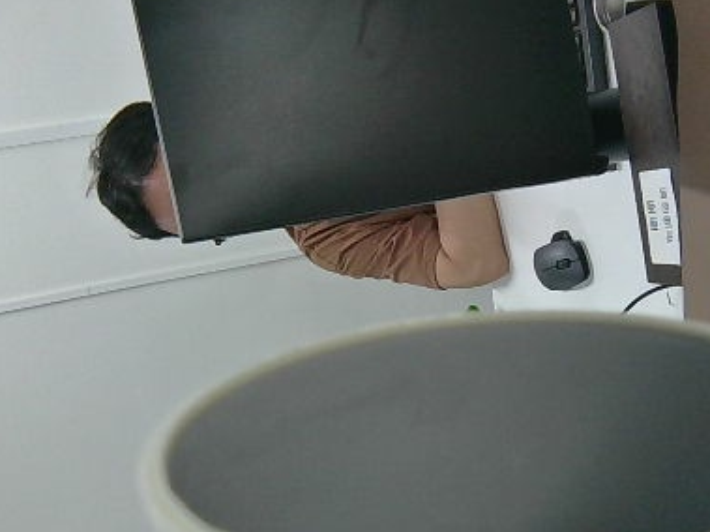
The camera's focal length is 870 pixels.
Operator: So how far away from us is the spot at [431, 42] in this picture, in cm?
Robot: 63.5 centimetres
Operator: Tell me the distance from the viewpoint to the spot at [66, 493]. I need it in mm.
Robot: 2550 millimetres
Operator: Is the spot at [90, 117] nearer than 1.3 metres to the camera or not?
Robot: No
